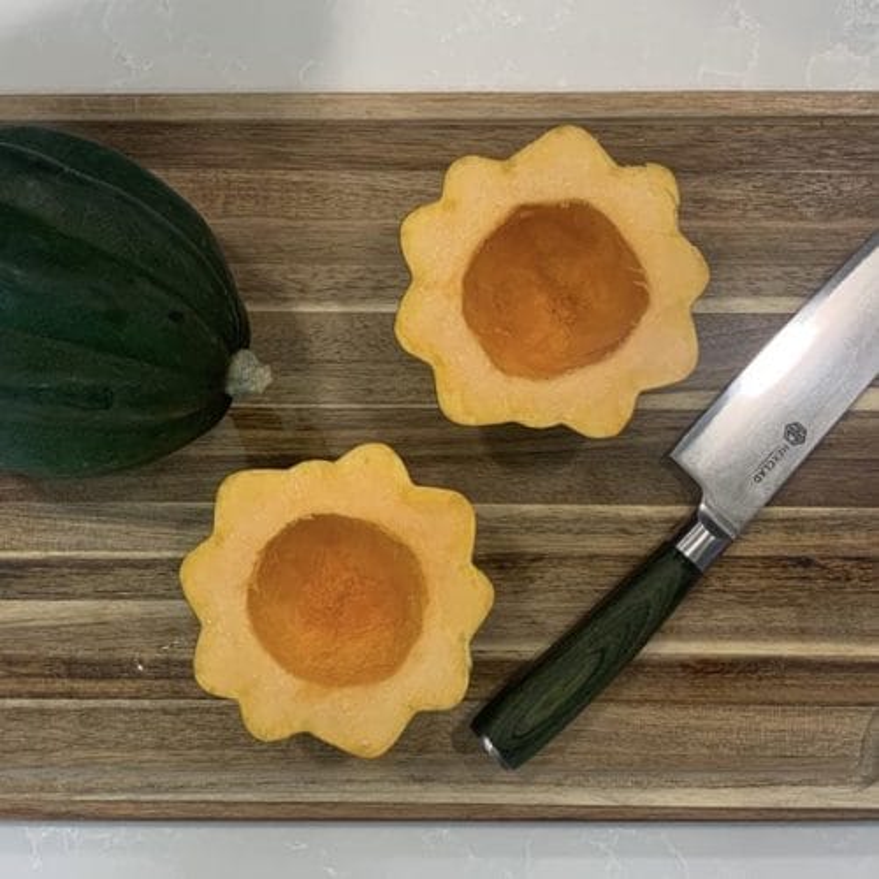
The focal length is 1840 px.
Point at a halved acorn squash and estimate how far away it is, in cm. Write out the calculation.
Position in the image: (551, 285)
Endpoints: (399, 338), (688, 243)
Size in the image = sqrt((688 - 399)^2 + (338 - 243)^2) = 304 px
Actual size: about 11.9 cm
Distance = focal length * actual size / size in the image = 1840 * 11.9 / 304 = 72.0 cm
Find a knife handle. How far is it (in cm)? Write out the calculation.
Position in the image: (595, 649)
Endpoints: (489, 753), (714, 530)
Size in the image = sqrt((714 - 489)^2 + (753 - 530)^2) = 317 px
Actual size: about 13.1 cm
Distance = focal length * actual size / size in the image = 1840 * 13.1 / 317 = 76.0 cm
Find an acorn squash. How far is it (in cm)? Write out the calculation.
Position in the image: (336, 600)
Endpoints: (196, 674), (473, 526)
Size in the image = sqrt((473 - 196)^2 + (674 - 526)^2) = 314 px
Actual size: about 12.3 cm
Distance = focal length * actual size / size in the image = 1840 * 12.3 / 314 = 72.1 cm
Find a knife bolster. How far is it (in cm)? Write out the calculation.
Position in the image: (702, 540)
Endpoints: (697, 566), (705, 507)
Size in the image = sqrt((705 - 697)^2 + (566 - 507)^2) = 60 px
Actual size: about 2.5 cm
Distance = focal length * actual size / size in the image = 1840 * 2.5 / 60 = 76.7 cm
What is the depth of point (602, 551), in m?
0.791
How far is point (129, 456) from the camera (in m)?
0.739
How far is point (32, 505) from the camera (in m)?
0.797
